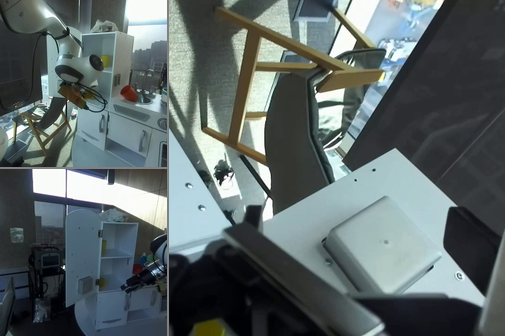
Measured from the camera, pixel x=248, y=261 is 0.10m away.
Checking the grey box seen at x=385, y=245 against pixel x=313, y=71, the farther from the camera turns out to be pixel x=313, y=71.
Pixel x=376, y=139 appears at a camera distance of 2.05m.
Between pixel x=314, y=146 and pixel x=393, y=92, the one more in the foreground is pixel x=314, y=146.
Measured from the camera, pixel x=468, y=37 is 1.60m away.
